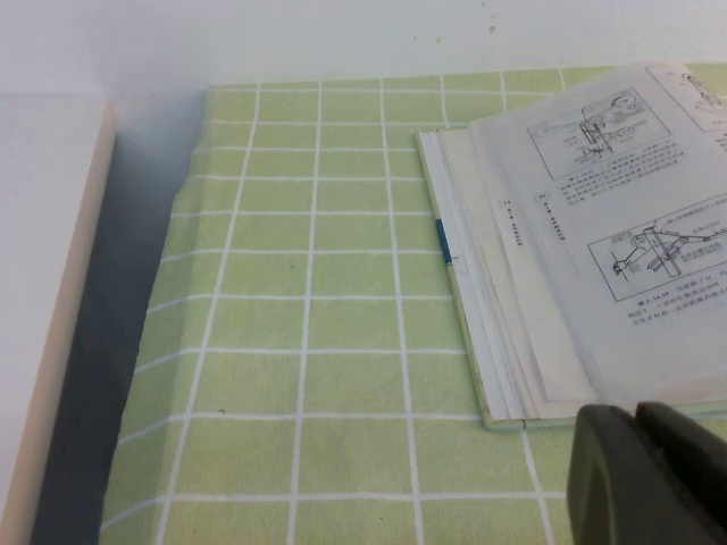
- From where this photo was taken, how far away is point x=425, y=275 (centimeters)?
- About 40.8 centimeters.
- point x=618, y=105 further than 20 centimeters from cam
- Yes
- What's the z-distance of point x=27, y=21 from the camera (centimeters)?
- Maybe 53.2 centimeters.
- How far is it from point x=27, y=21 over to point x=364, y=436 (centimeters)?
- Straight line: 43.0 centimeters.
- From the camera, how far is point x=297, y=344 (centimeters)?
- The depth is 37.0 centimeters.
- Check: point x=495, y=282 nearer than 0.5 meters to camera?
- Yes
